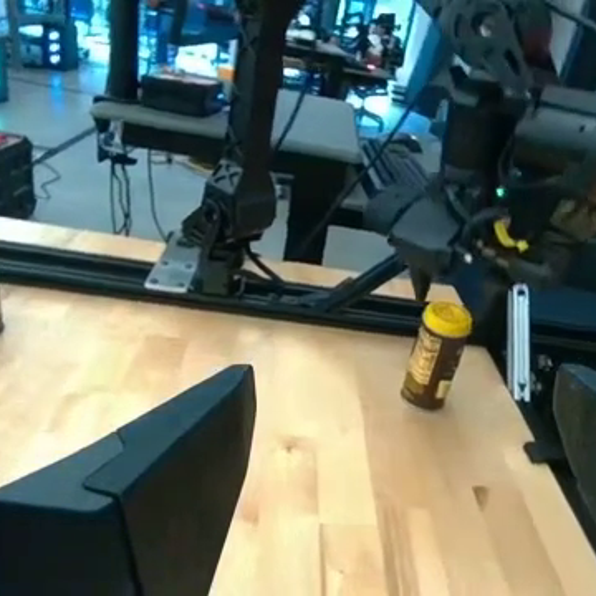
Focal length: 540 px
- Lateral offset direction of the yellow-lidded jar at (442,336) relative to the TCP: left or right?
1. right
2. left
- 1
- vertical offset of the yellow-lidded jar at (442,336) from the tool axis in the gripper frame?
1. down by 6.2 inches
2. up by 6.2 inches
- 1
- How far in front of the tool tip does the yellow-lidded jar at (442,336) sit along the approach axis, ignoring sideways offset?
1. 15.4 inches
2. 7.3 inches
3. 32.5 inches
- 1
